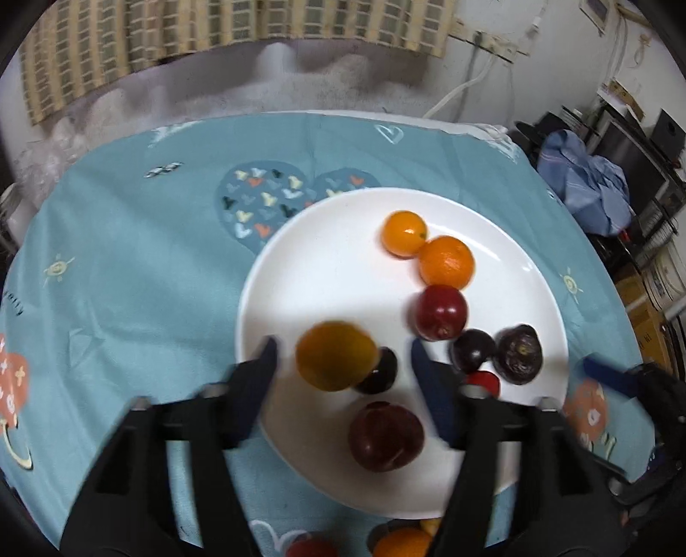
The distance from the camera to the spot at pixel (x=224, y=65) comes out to 56.1cm.
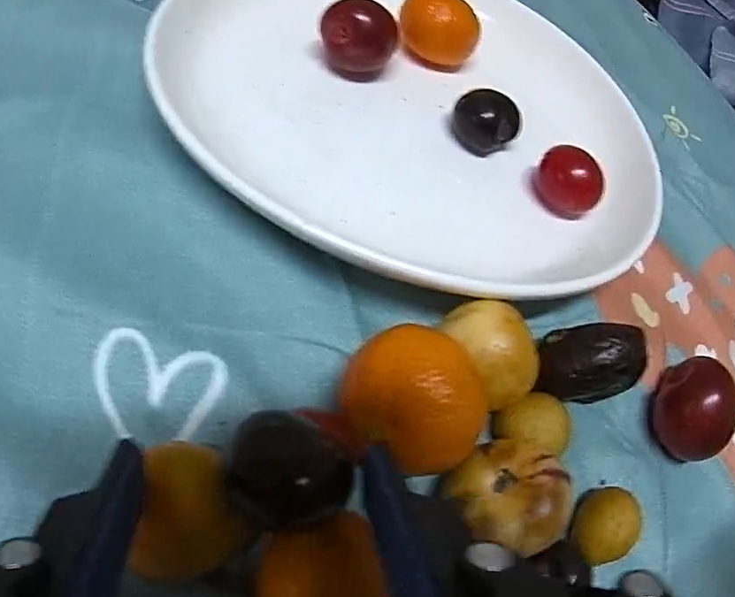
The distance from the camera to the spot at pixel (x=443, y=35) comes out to 26.2cm.
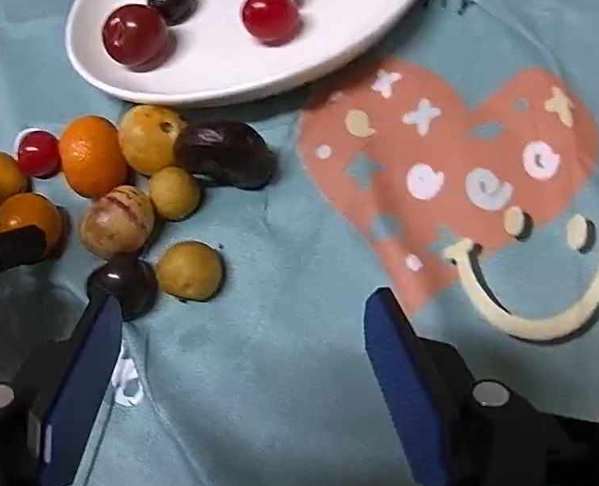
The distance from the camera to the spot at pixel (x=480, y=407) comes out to 7.8cm.
